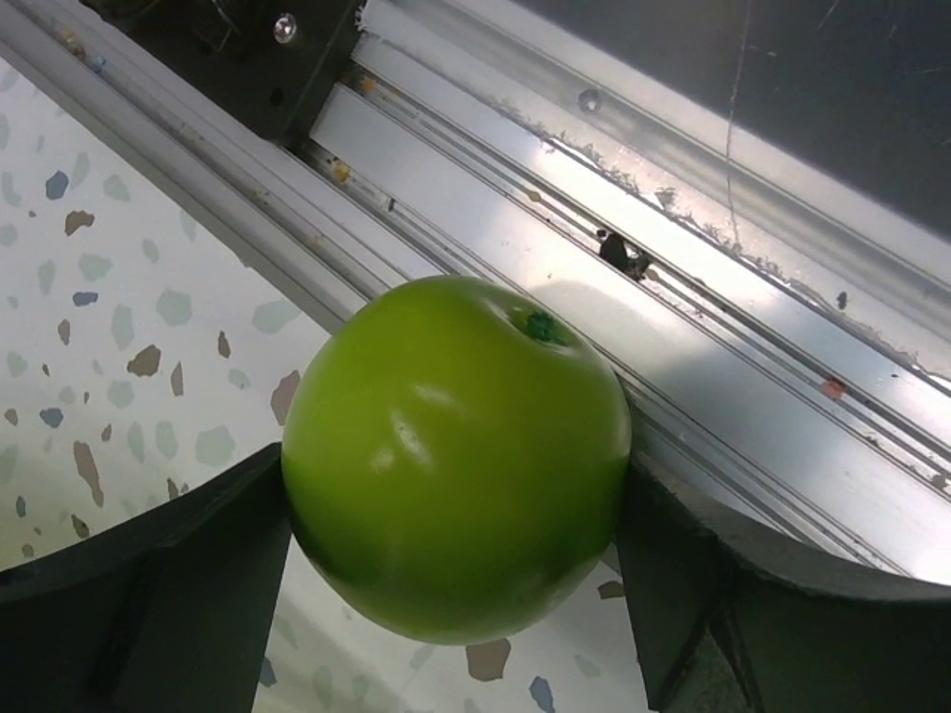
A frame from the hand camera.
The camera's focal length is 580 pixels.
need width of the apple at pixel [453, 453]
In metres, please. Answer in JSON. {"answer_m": 0.074}
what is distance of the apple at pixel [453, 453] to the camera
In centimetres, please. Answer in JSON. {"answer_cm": 10.0}
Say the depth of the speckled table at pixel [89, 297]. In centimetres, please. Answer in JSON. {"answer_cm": 24.9}
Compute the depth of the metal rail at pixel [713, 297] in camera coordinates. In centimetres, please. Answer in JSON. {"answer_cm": 15.4}
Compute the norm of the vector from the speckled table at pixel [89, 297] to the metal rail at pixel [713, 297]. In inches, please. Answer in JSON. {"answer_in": 9.9}
